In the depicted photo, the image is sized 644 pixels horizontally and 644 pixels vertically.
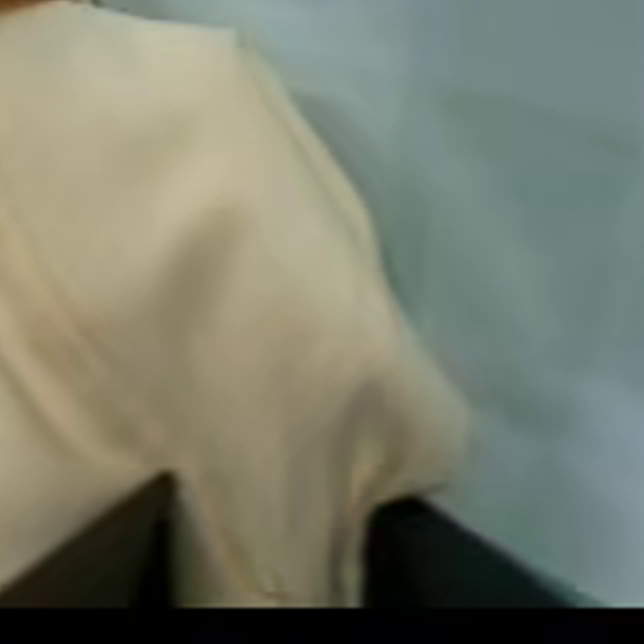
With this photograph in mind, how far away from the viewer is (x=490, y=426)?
0.171 metres

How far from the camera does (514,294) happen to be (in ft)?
0.524

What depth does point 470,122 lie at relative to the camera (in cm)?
15.4

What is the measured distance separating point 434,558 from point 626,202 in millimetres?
64

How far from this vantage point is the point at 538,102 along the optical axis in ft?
0.476

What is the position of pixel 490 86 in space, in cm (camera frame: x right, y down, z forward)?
(2.7, -3.8, 14.9)

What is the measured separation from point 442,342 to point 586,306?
2.8 cm

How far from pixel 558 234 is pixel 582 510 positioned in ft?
0.160

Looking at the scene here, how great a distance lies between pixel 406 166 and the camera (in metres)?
0.164

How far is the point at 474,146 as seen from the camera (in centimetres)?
15.5

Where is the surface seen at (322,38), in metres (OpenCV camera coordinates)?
(0.000, -0.051, 0.165)

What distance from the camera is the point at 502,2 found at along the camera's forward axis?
14.3cm

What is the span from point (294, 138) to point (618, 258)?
0.057 meters

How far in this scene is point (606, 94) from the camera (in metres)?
0.138

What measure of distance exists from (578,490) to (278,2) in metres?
0.102

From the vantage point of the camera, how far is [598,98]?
0.456 ft

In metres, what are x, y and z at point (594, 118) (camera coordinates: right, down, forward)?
(0.041, -0.031, 0.140)
